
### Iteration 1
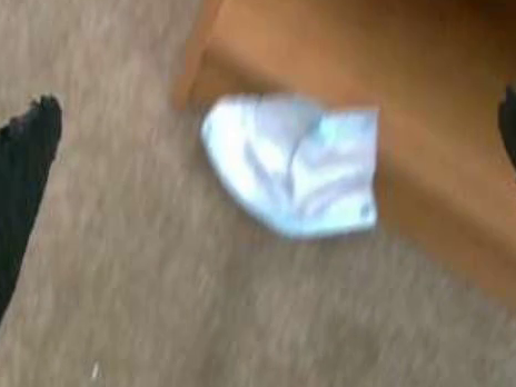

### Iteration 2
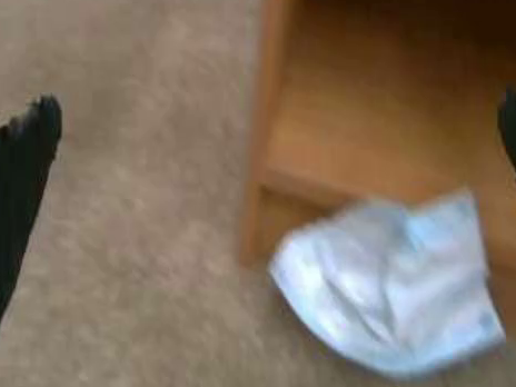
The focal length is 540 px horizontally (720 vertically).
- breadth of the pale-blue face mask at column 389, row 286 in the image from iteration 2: 4.8 inches
